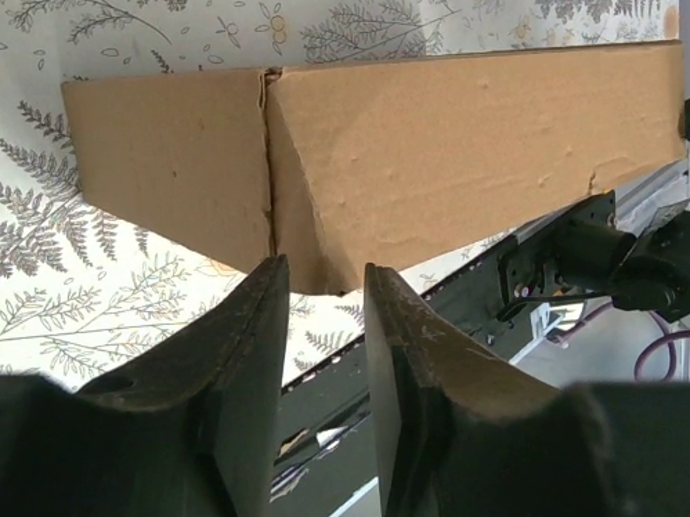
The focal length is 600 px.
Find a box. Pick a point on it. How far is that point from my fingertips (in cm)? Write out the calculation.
Where the fingertips would meet: at (325, 279), depth ≈ 14.9 cm
Box: at (346, 166), depth ≈ 15.7 cm
Forward = object depth - fingertip depth = 15.7 - 14.9 = 0.8 cm
Right of the fingertips ≈ 0.5 cm
Down from the fingertips ≈ -2.9 cm
Total distance = sqrt(forward^2 + right^2 + down^2) = sqrt(0.8^2 + 0.5^2 + (-2.9)^2) = 3.0 cm
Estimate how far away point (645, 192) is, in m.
0.71
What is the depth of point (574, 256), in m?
0.56
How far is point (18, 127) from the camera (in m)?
0.28
